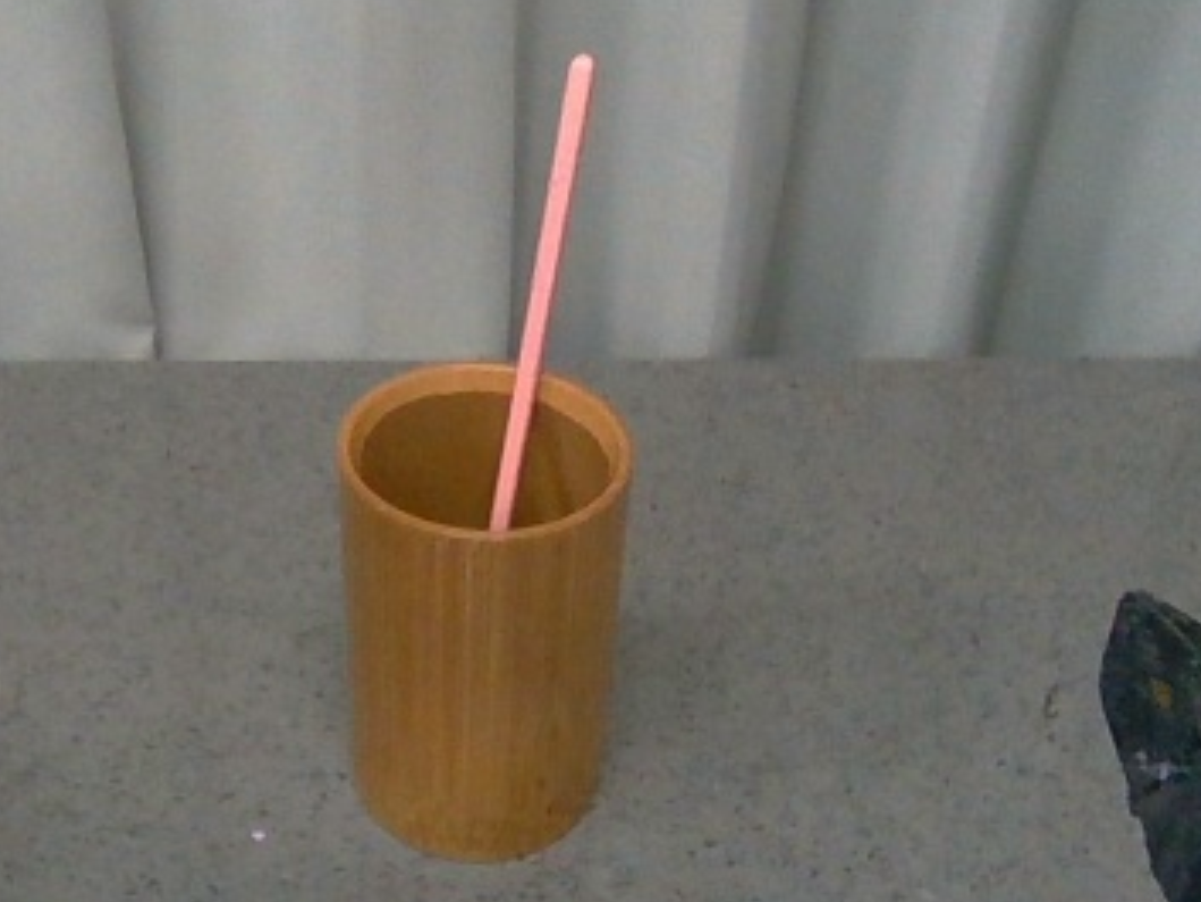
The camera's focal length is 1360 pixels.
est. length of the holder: 14.9 cm.
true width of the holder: 7.6 cm.
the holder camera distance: 36.7 cm.
